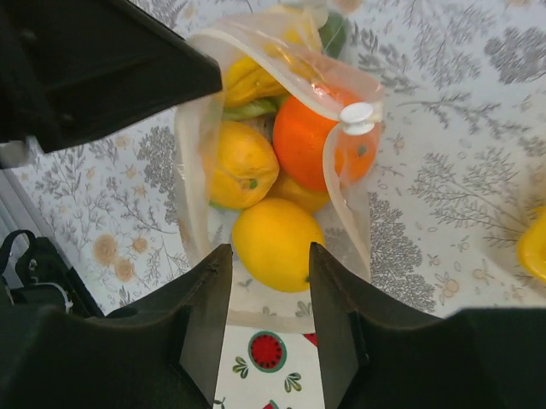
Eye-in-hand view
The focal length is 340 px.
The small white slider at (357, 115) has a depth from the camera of 158 mm.
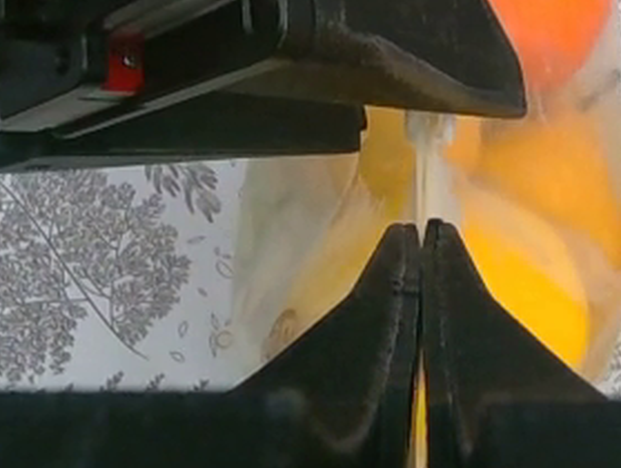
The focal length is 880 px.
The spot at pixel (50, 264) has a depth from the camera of 425 mm.
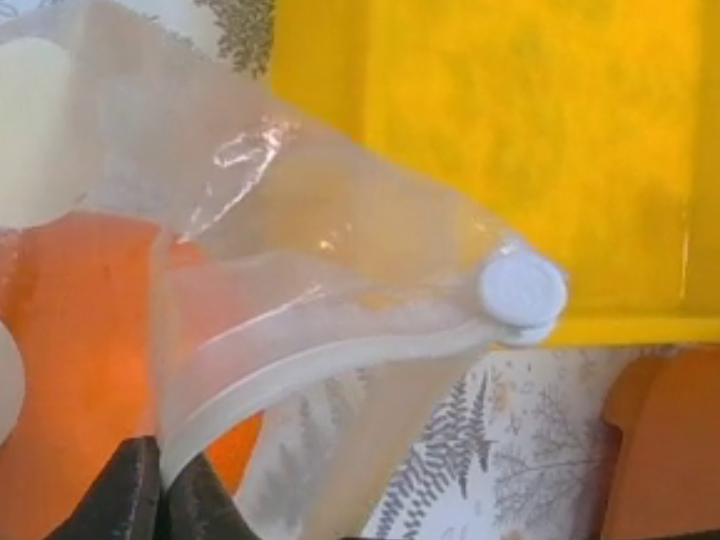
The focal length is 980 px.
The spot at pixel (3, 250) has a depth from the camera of 161 mm.
